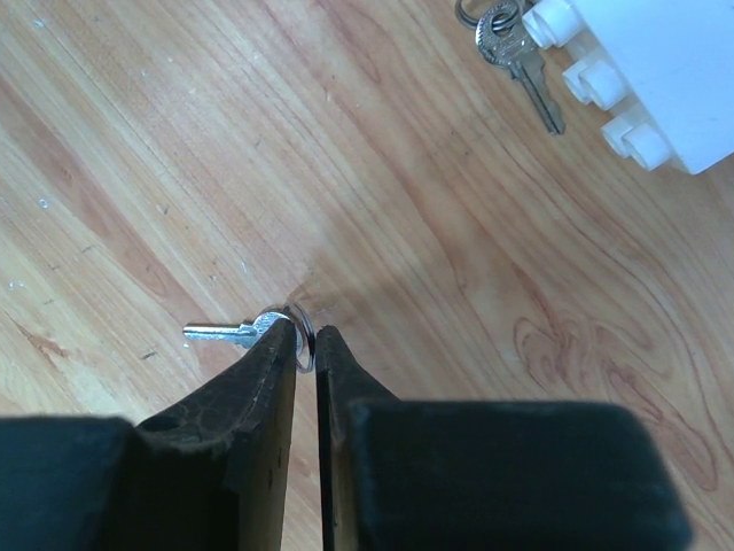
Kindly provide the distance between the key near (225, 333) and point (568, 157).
Approximately 4.7 inches.
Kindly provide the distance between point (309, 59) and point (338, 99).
Approximately 0.5 inches.
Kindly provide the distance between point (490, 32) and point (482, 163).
Approximately 1.3 inches.
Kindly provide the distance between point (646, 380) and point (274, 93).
Approximately 5.4 inches.
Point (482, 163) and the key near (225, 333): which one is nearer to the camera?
Point (482, 163) is in front.
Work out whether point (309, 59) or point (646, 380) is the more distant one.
Point (646, 380).
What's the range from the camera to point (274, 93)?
I'd say 5.3 inches.
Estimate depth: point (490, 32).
4.8 inches or so.
